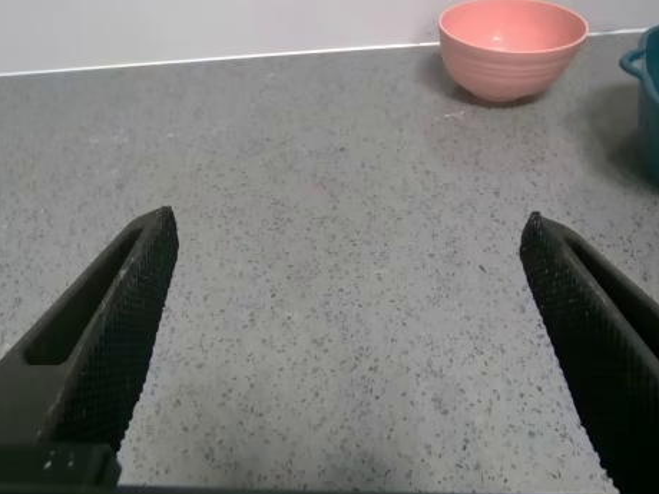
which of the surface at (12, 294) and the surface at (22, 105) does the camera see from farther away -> surface at (22, 105)
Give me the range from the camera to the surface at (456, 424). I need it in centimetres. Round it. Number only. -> 26
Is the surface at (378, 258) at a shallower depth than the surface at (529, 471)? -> No.
